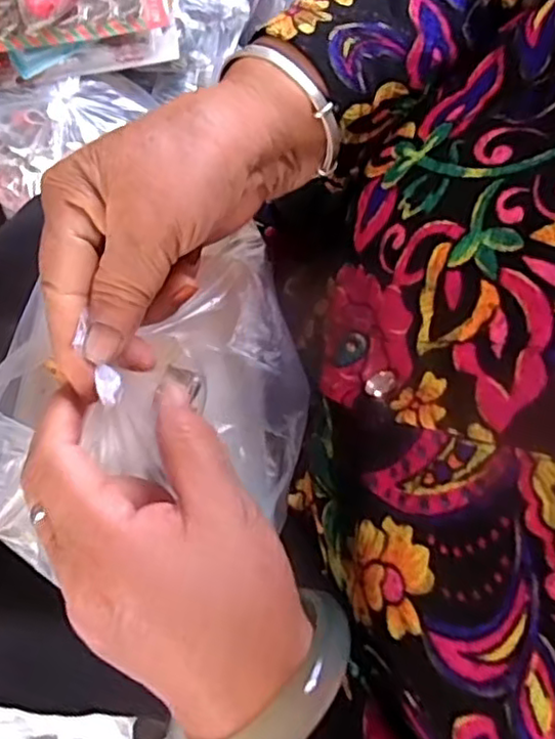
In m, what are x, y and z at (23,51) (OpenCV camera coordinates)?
(-0.217, -0.272, 0.500)

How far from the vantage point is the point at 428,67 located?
266 mm

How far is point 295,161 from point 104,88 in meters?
0.359

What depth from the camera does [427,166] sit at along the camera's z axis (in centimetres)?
23.5

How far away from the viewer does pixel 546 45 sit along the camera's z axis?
0.212 metres

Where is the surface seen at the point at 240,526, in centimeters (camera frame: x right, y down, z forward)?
(-1.5, 4.9, 23.2)

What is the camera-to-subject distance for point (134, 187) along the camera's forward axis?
0.219 meters

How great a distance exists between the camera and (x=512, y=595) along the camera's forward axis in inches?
7.97

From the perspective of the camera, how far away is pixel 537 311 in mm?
197

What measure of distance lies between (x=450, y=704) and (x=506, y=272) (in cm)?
12.7

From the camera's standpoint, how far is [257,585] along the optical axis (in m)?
0.228

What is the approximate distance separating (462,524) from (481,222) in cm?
9.1

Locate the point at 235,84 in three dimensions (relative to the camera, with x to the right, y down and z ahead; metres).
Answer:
(-0.017, -0.111, 0.238)

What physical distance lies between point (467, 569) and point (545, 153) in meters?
0.123

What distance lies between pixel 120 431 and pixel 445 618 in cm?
13.0

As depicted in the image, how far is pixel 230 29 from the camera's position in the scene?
2.196 ft

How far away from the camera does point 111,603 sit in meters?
0.218
